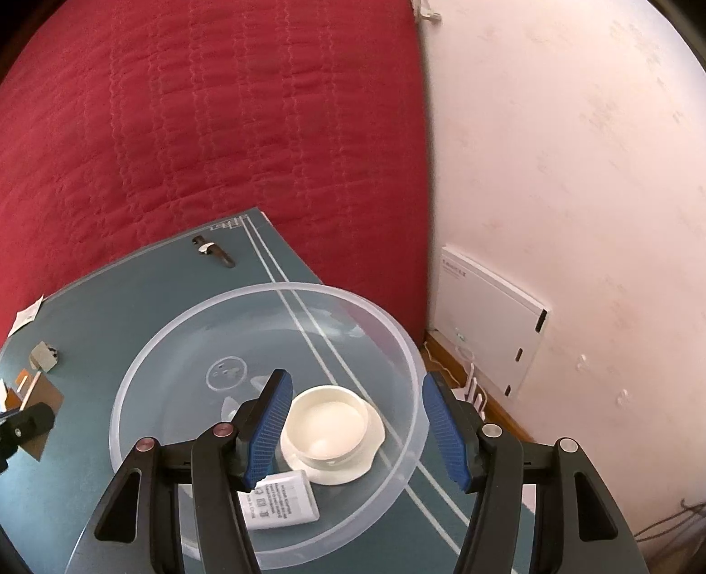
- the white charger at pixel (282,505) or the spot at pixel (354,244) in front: The white charger at pixel (282,505).
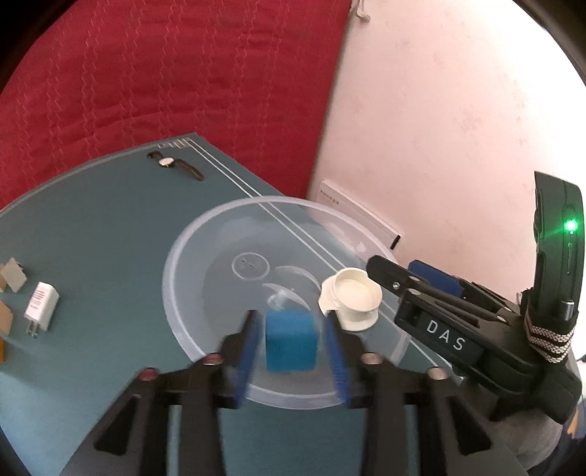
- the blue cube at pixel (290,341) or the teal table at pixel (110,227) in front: The blue cube.
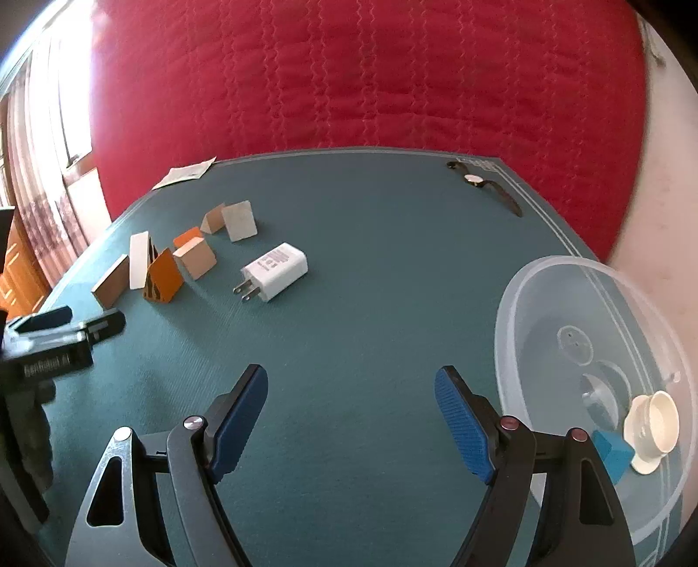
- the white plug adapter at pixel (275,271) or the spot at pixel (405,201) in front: The white plug adapter at pixel (275,271).
